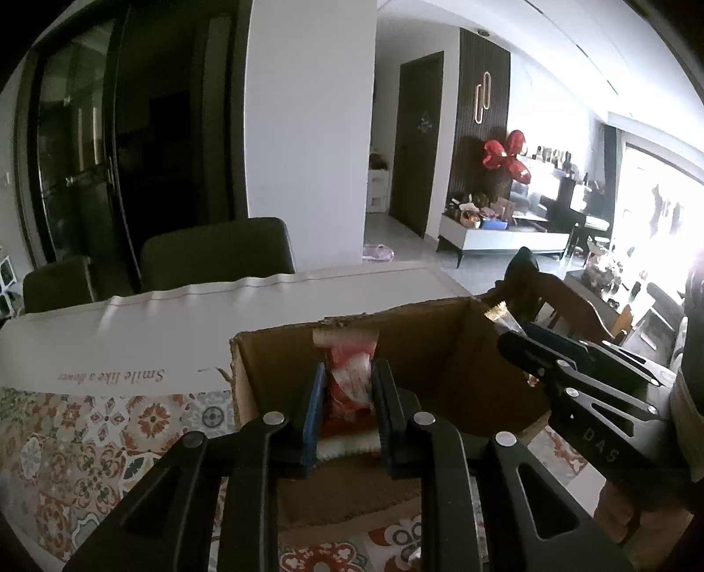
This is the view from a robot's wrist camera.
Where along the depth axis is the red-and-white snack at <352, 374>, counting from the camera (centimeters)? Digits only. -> 12.5
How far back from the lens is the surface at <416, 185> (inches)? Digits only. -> 110.7
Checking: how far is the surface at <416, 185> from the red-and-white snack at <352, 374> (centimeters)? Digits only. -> 308.8
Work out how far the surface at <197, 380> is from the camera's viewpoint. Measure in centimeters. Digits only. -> 32.8
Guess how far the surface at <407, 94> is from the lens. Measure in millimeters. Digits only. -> 2495
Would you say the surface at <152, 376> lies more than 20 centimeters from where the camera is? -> yep
